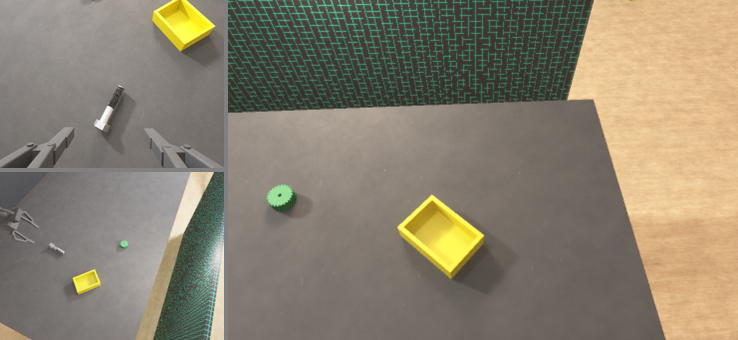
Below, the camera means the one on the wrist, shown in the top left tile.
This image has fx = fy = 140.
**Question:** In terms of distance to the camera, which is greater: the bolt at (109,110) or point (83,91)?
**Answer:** point (83,91)

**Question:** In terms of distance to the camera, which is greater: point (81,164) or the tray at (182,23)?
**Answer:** tray at (182,23)

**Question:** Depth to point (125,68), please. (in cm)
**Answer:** 36.7

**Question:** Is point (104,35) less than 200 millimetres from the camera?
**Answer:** No.

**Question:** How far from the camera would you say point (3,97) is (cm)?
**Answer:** 39.5

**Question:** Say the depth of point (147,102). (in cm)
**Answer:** 33.2

